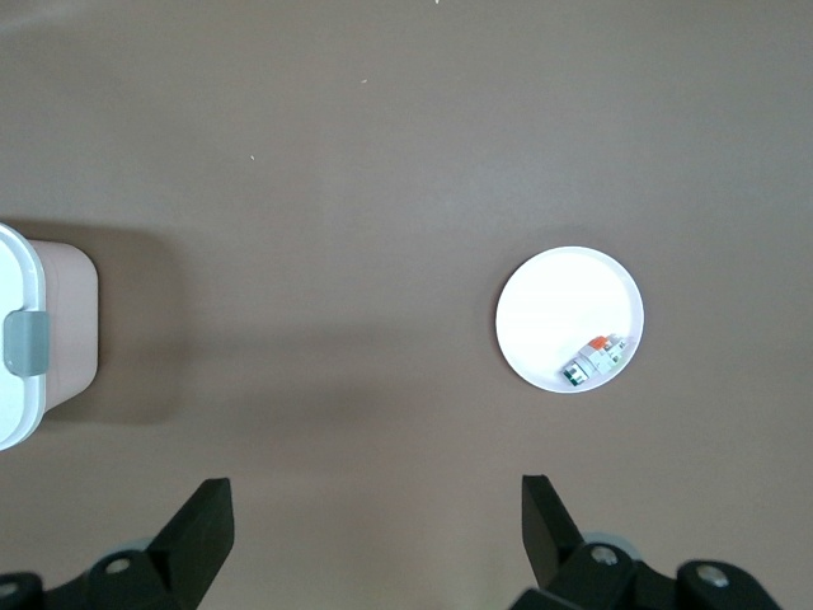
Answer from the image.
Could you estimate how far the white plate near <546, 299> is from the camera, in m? 0.62 m
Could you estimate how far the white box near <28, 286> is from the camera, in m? 0.47 m
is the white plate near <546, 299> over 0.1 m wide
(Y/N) Y
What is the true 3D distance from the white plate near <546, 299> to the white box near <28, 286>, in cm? 57 cm
